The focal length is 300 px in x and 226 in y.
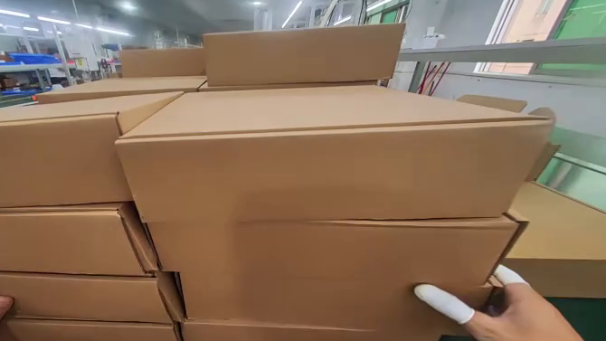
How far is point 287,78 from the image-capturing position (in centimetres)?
50.2

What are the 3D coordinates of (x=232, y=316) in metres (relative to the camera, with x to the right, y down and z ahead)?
(-0.083, 0.231, 0.341)

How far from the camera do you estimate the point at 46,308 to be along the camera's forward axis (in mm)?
292

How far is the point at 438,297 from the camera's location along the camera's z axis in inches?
12.28

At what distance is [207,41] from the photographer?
1.469ft

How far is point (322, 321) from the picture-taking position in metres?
0.354

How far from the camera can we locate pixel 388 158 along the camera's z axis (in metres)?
0.236

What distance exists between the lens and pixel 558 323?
0.984 ft

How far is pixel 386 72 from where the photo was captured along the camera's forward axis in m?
0.538

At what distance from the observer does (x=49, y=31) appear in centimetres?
295.5

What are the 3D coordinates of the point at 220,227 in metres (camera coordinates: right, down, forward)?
(-0.076, 0.070, 0.263)
